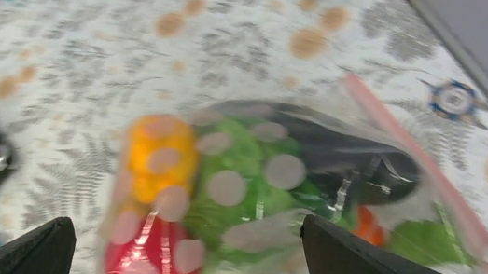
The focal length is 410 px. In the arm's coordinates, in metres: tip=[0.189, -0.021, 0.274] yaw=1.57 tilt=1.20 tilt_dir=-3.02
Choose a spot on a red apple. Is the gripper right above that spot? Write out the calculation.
Red apple: pixel (149, 268)
Going straight down, the gripper lands at: (257, 261)
Offset right in the picture ≈ -0.071 m
Offset up in the picture ≈ -0.004 m
Picture right, in the arm's axes = (cos(yaw), sin(yaw)) = (cos(1.57), sin(1.57)) = (0.001, 1.000)
Picture up, in the arm's axes = (-sin(yaw), cos(yaw)) = (-1.000, 0.001)
Move = offset right × picture right + offset up × picture up = -0.071 × (0.001, 1.000) + (-0.004) × (-1.000, 0.001) = (0.004, -0.071) m
New position = tip + move = (0.189, -0.021) + (0.004, -0.071) = (0.193, -0.092) m
Distance to move = √(0.004² + (-0.071)²) = 0.071 m
Lined up (within 0.02 m)? 0.071 ≥ 0.02, so no
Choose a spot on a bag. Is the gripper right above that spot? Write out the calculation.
Bag: pixel (257, 194)
Going straight down, the gripper lands at: (257, 261)
Offset right in the picture ≈ 0.006 m
Offset up in the picture ≈ 0.043 m
Picture right, in the arm's axes = (cos(yaw), sin(yaw)) = (cos(1.57), sin(1.57)) = (0.001, 1.000)
Picture up, in the arm's axes = (-sin(yaw), cos(yaw)) = (-1.000, 0.001)
Move = offset right × picture right + offset up × picture up = 0.006 × (0.001, 1.000) + 0.043 × (-1.000, 0.001) = (-0.043, 0.006) m
New position = tip + move = (0.189, -0.021) + (-0.043, 0.006) = (0.146, -0.015) m
Distance to move = √((-0.043)² + 0.006²) = 0.043 m
Lined up (within 0.02 m)? 0.043 ≥ 0.02, so no
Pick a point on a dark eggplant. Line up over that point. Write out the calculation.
Dark eggplant: pixel (341, 155)
Going straight down, the gripper lands at: (257, 261)
Offset right in the picture ≈ 0.065 m
Offset up in the picture ≈ 0.070 m
Picture right, in the arm's axes = (cos(yaw), sin(yaw)) = (cos(1.57), sin(1.57)) = (0.001, 1.000)
Picture up, in the arm's axes = (-sin(yaw), cos(yaw)) = (-1.000, 0.001)
Move = offset right × picture right + offset up × picture up = 0.065 × (0.001, 1.000) + 0.070 × (-1.000, 0.001) = (-0.070, 0.065) m
New position = tip + move = (0.189, -0.021) + (-0.070, 0.065) = (0.119, 0.044) m
Distance to move = √((-0.070)² + 0.065²) = 0.096 m
Lined up to begin with (within 0.02 m)? 0.096 ≥ 0.02, so no
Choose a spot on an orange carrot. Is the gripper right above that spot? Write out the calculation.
Orange carrot: pixel (367, 224)
Going straight down, the gripper lands at: (257, 261)
Offset right in the picture ≈ 0.077 m
Offset up in the picture ≈ 0.025 m
Picture right, in the arm's axes = (cos(yaw), sin(yaw)) = (cos(1.57), sin(1.57)) = (0.001, 1.000)
Picture up, in the arm's axes = (-sin(yaw), cos(yaw)) = (-1.000, 0.001)
Move = offset right × picture right + offset up × picture up = 0.077 × (0.001, 1.000) + 0.025 × (-1.000, 0.001) = (-0.025, 0.077) m
New position = tip + move = (0.189, -0.021) + (-0.025, 0.077) = (0.164, 0.056) m
Distance to move = √((-0.025)² + 0.077²) = 0.081 m
Lined up (within 0.02 m)? 0.081 ≥ 0.02, so no
